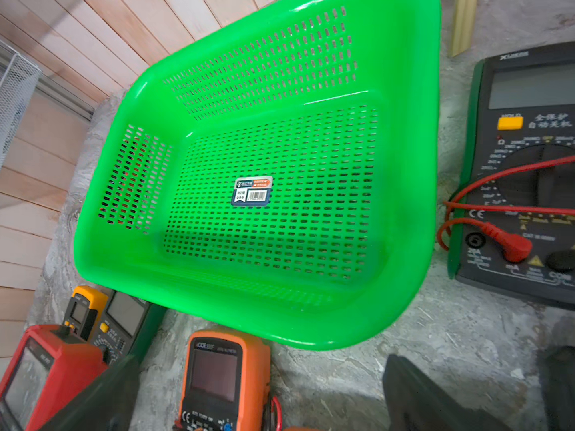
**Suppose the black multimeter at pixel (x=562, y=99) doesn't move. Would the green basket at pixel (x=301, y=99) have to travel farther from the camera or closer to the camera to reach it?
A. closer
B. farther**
A.

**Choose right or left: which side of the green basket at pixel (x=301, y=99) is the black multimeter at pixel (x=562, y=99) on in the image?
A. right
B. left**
A.

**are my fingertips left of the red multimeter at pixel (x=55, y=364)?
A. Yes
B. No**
B.

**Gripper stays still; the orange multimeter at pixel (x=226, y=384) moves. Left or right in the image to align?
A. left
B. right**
B.

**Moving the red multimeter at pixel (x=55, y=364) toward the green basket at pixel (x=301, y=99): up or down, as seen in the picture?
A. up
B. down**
A.

